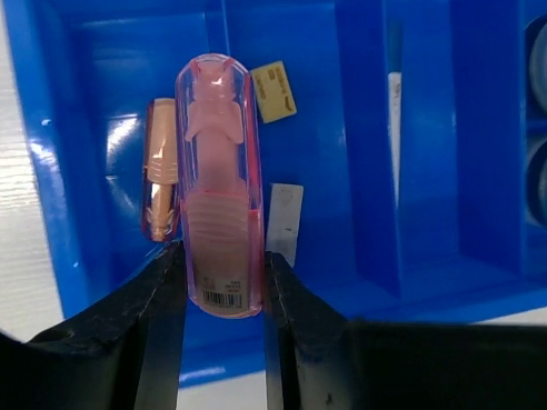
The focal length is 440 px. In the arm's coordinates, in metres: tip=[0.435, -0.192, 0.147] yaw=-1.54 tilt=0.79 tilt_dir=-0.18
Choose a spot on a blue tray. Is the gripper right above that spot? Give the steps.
Blue tray: at (108, 17)
Where the gripper would land: (225, 258)
Offset right in the image ≈ -0.047 m
Offset up in the image ≈ 0.111 m
Image right, in the arm's axes = (cos(yaw), sin(yaw)) = (cos(-1.54), sin(-1.54)) = (0.031, -1.000)
Image up, in the arm's axes = (-sin(yaw), cos(yaw)) = (1.000, 0.031)
Move = offset right × image right + offset up × image up = -0.047 × (0.031, -1.000) + 0.111 × (1.000, 0.031) = (0.110, 0.050) m
Target = tip + move = (0.435, -0.192) + (0.110, 0.050) = (0.545, -0.142) m
Length of the move = √(0.110² + 0.050²) = 0.121 m
Lined up (within 0.02 m)? 0.121 ≥ 0.02, so no
